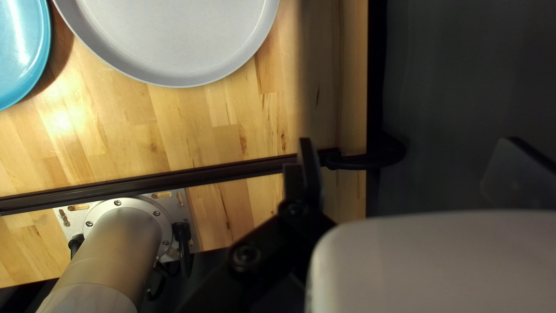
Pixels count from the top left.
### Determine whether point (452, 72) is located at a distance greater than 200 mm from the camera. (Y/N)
Y.

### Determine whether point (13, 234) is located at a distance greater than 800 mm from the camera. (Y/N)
N.

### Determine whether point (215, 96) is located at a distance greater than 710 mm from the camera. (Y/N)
N.

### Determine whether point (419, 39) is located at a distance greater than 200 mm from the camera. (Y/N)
Y.

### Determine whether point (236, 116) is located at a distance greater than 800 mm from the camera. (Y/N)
N.

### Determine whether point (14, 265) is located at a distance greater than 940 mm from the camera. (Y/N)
N.

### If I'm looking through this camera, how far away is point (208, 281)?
89 mm.

